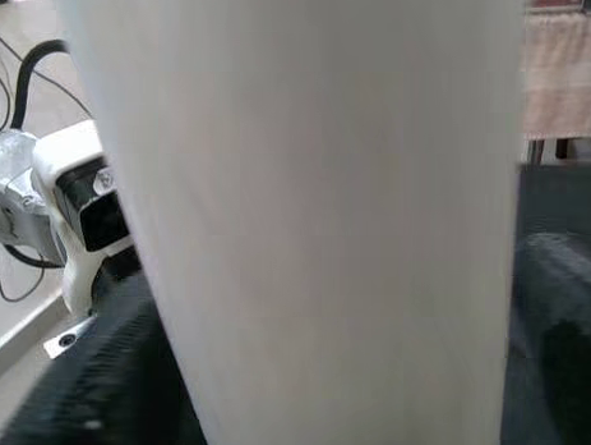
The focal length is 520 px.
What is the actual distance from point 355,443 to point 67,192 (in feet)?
0.469

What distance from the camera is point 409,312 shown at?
0.181 feet

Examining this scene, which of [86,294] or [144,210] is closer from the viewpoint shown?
[144,210]

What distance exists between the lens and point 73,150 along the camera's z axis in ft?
0.582

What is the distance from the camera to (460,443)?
0.224 ft

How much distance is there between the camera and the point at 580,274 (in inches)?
2.88

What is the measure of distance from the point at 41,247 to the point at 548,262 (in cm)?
23.3

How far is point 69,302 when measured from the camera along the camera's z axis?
7.99 inches

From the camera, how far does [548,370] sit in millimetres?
74

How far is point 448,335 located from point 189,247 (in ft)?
0.102

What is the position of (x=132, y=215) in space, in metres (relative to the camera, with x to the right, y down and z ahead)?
(-0.018, -0.001, 0.058)

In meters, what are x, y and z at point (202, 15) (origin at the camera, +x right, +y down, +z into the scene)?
(-0.008, -0.018, 0.044)

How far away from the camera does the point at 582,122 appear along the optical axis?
0.822m

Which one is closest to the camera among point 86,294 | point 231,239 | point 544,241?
point 231,239

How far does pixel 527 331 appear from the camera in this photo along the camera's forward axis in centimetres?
8.2

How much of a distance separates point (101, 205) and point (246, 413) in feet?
0.423

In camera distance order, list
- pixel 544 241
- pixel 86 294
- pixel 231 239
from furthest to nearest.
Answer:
1. pixel 86 294
2. pixel 544 241
3. pixel 231 239

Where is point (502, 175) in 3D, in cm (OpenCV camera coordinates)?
(2.2, -0.5, 5.5)

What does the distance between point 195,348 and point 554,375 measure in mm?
51

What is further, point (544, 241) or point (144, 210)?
point (544, 241)

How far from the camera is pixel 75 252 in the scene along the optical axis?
7.45 inches
